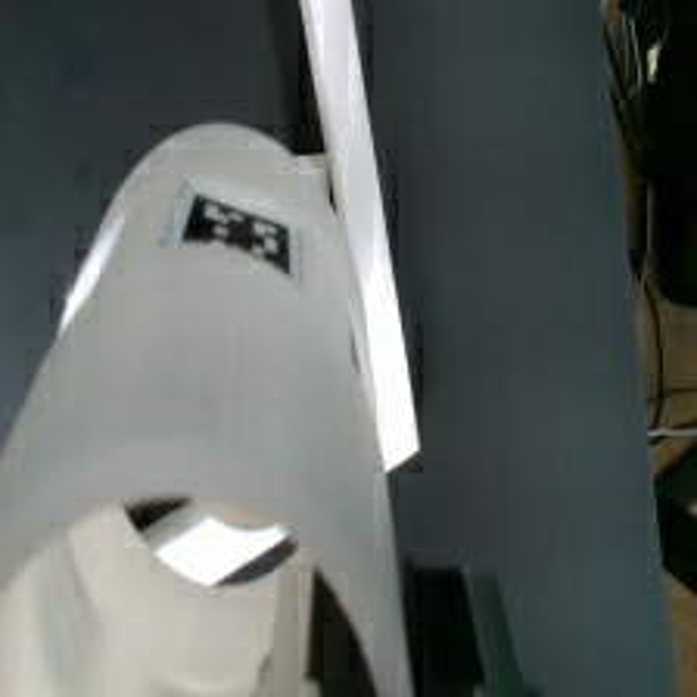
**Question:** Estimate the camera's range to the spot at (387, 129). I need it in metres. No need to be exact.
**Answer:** 0.28 m.

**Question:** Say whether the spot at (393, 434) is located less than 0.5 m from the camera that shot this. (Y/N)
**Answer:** Y.

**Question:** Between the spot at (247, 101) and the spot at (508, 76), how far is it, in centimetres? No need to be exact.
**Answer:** About 15 cm apart.

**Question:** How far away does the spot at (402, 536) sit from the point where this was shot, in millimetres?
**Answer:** 304 mm, roughly.

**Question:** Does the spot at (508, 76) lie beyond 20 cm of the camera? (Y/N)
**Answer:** Y.

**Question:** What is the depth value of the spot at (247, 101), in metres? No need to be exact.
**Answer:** About 0.27 m.

